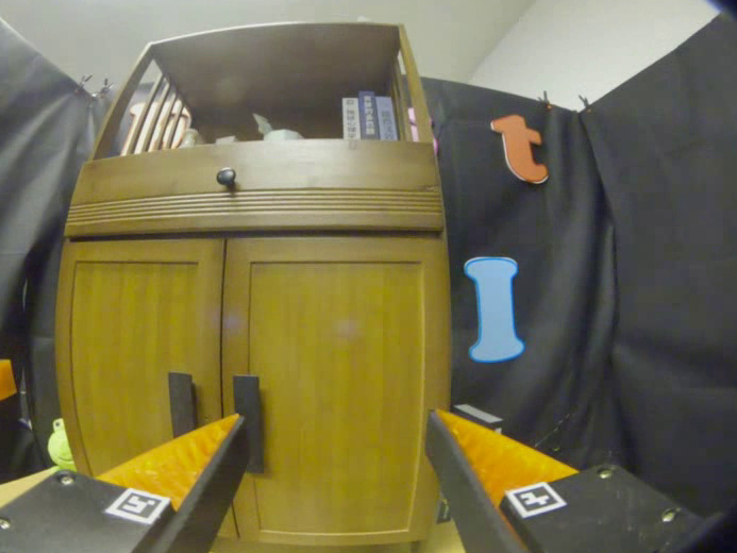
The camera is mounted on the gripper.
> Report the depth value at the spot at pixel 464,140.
around 923 millimetres
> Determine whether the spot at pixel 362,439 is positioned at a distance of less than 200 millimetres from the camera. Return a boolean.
false
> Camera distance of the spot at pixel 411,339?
around 404 millimetres
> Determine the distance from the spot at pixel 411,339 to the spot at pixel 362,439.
around 154 millimetres
